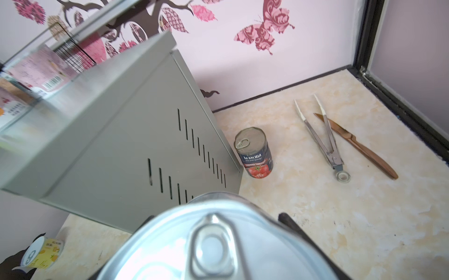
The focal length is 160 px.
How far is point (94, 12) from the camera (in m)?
0.475
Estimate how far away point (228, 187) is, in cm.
35.4
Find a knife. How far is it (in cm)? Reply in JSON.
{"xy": [357, 145], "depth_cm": 35.4}
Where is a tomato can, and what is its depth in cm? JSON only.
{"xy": [255, 155], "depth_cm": 33.6}
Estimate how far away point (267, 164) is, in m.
0.374
